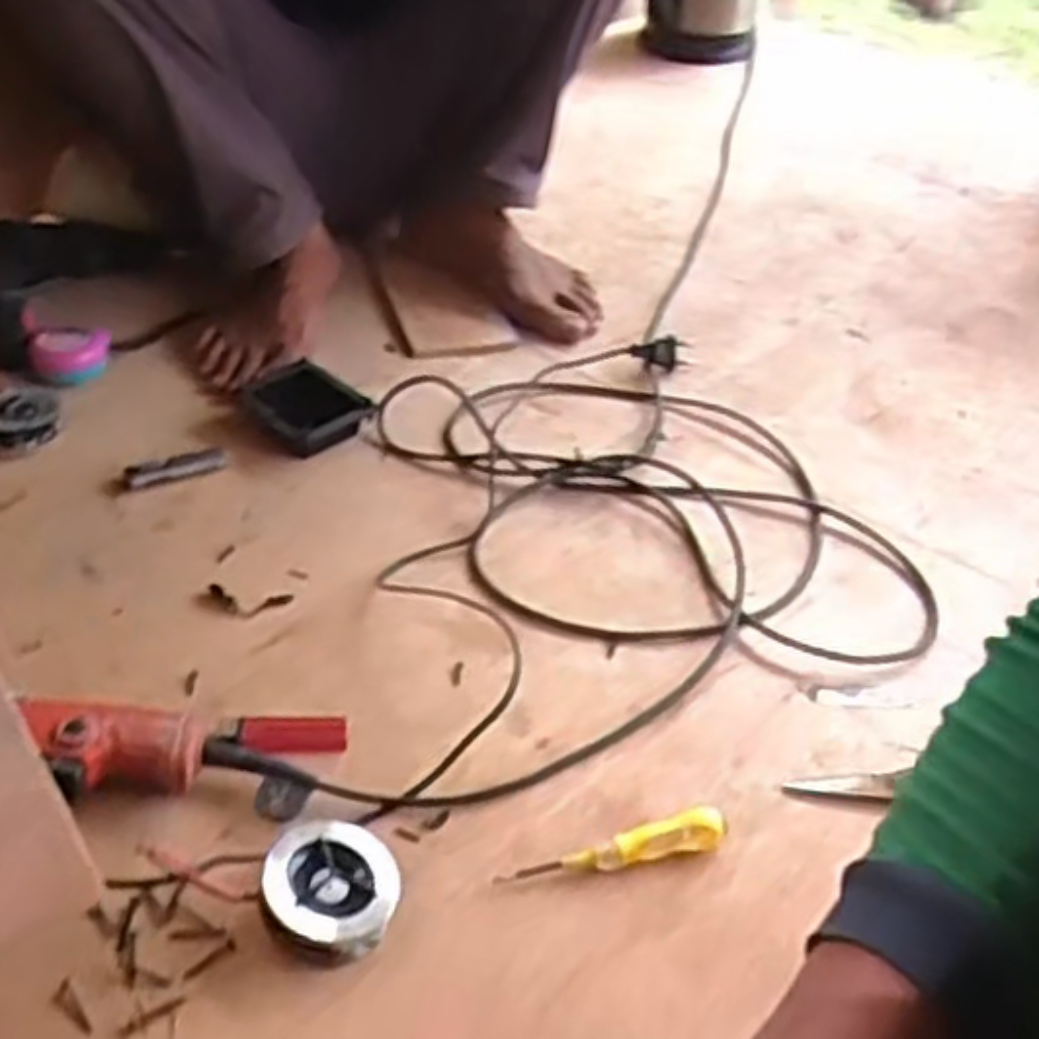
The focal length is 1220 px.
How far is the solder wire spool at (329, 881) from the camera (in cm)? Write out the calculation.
Opposite edges: (259, 890), (401, 890)
Real size across the view ~ 7.7 cm
Apparent size = 401 - 259 = 142 px
Distance from the camera = focal length * real size / apparent size = 1220 * 7.7 / 142 = 66.2 cm
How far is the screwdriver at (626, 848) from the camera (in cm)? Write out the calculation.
Opposite edges: (498, 881), (725, 824)
Real size across the view ~ 13.3 cm
Apparent size = sqrt((725 - 498)**2 + (881 - 824)**2) = 234 px
Distance from the camera = focal length * real size / apparent size = 1220 * 13.3 / 234 = 69.3 cm
